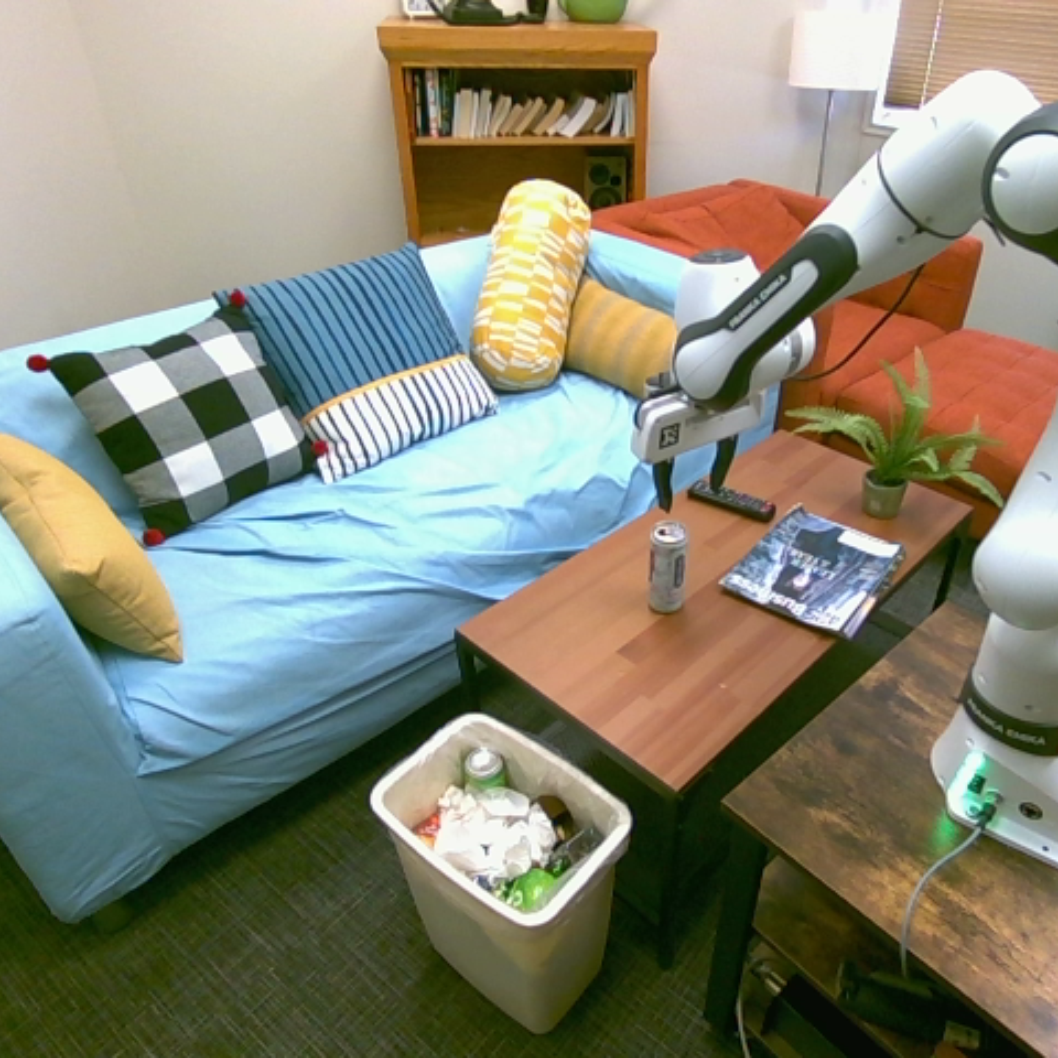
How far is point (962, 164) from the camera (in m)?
0.715
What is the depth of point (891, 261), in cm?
79.8
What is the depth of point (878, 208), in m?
0.776
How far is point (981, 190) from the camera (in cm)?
72.9
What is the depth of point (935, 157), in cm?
72.4
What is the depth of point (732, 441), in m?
1.190
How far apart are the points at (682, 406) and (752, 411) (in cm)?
12.9
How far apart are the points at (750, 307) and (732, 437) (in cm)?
33.5
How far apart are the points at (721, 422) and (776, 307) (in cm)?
30.7
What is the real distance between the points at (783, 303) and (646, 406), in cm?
27.0
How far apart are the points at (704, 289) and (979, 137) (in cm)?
35.6
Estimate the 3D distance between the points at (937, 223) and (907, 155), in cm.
6.3
